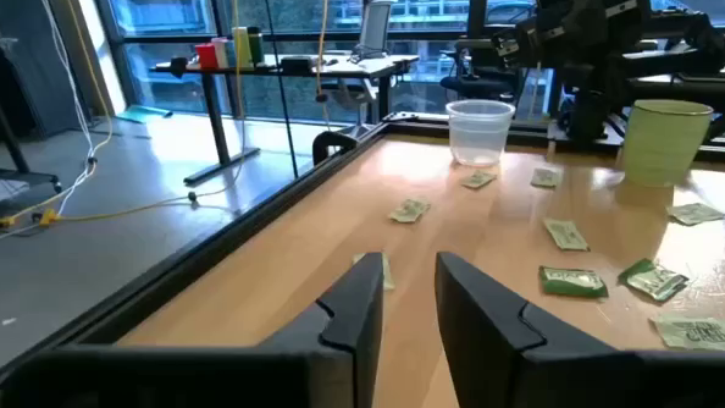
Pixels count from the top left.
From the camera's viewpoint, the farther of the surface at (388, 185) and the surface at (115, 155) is the surface at (115, 155).
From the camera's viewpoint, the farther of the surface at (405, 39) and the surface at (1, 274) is the surface at (405, 39).
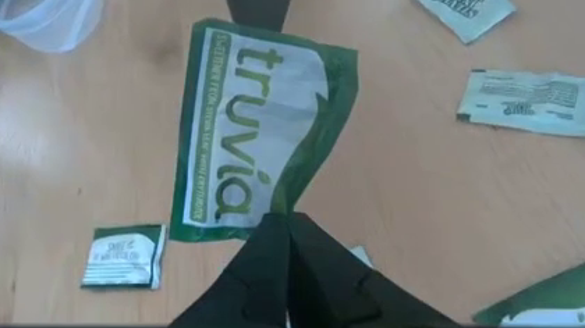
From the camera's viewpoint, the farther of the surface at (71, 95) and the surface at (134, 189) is the surface at (71, 95).
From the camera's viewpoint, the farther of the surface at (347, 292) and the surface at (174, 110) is the surface at (174, 110).
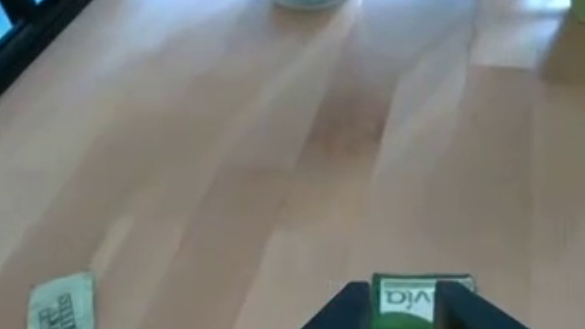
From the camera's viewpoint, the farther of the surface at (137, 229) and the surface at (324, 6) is the surface at (324, 6).
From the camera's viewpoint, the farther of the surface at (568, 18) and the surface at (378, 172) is the surface at (568, 18).
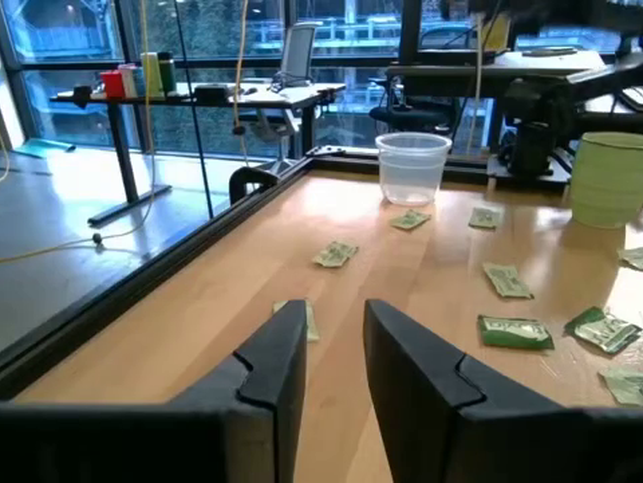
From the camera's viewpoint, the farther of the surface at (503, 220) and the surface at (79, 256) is the surface at (79, 256).
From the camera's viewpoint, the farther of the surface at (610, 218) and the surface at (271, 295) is the surface at (610, 218).
